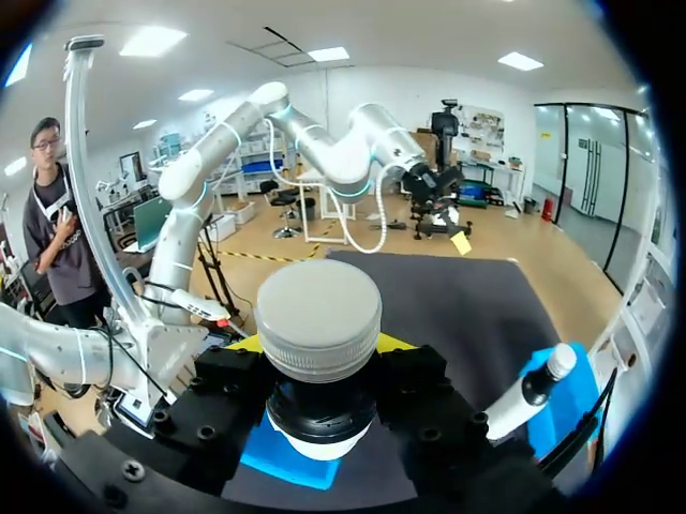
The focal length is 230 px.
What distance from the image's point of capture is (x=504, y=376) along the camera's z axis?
29.3 cm

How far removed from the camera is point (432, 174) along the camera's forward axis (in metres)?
0.38

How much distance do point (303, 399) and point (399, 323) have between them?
43.1 centimetres

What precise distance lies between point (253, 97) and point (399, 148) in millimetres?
459

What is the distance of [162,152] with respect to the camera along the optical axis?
416.9 cm

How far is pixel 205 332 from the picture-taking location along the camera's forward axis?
0.51 meters

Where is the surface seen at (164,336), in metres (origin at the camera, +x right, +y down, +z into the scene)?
(-0.368, 0.191, 0.376)

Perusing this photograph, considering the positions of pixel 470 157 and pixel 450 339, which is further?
pixel 470 157

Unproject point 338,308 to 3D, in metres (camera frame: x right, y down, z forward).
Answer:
(0.002, 0.019, 0.073)

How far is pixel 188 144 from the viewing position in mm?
4297

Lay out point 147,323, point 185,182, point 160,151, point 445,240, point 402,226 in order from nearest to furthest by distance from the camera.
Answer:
point 147,323, point 185,182, point 445,240, point 402,226, point 160,151

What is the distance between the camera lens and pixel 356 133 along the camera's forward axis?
1.456ft

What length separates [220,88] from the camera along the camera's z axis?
134.75 inches

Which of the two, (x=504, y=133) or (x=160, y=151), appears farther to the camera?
(x=160, y=151)

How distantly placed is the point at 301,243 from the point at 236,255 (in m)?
0.72

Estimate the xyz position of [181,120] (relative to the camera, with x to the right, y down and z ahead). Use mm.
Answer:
(-3649, -3202, 3980)

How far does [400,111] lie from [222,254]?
12.309 ft

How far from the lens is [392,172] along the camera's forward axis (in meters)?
0.42

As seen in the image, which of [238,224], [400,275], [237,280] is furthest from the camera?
[238,224]

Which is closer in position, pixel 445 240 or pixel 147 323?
pixel 147 323

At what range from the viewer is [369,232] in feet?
8.65

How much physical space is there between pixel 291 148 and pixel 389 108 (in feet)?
6.64

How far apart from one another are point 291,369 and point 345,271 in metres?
0.04
